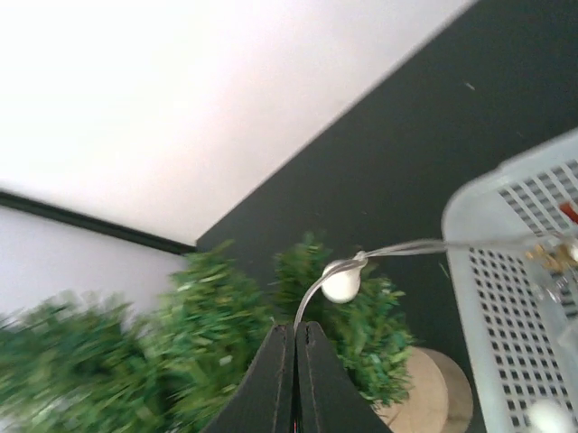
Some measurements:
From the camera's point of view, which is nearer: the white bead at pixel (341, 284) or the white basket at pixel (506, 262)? Closer: the white bead
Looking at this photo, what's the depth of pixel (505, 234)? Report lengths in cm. Estimated at 34.1 centimeters.
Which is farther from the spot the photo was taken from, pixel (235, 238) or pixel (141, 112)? Pixel (235, 238) lies farther out.
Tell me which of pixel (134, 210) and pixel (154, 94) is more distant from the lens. pixel (134, 210)
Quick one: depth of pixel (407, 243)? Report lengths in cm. Looks like 45.9 centimeters.
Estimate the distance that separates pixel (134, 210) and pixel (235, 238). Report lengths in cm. Straight line: 27.6 centimeters.
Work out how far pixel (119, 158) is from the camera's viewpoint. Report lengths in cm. The depth is 73.7 centimeters.
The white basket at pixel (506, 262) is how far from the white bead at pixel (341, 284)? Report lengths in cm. Close to 28.0 centimeters.
